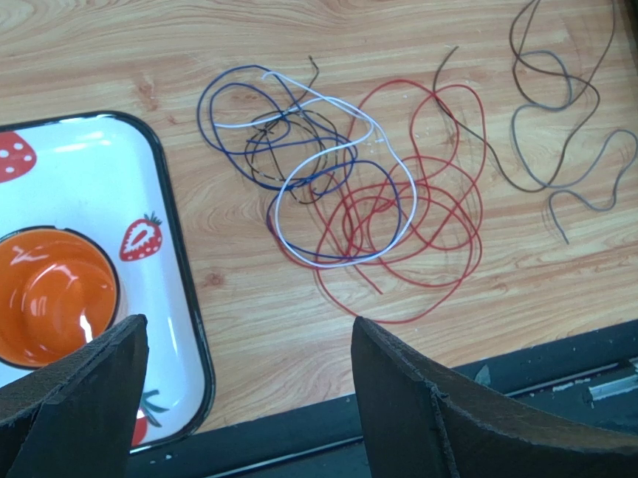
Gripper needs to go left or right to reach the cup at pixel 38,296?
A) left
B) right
A
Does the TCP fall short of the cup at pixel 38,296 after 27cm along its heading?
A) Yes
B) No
B
